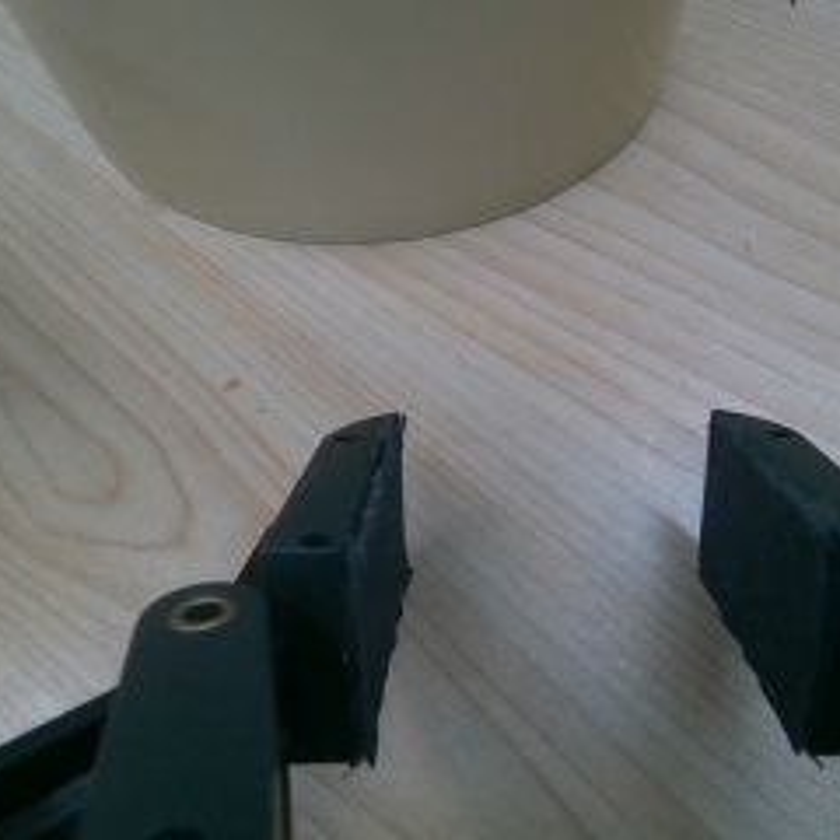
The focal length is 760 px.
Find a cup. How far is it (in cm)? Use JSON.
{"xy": [320, 120], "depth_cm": 11.9}
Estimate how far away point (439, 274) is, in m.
0.139
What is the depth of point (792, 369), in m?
0.128
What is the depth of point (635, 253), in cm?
14.2
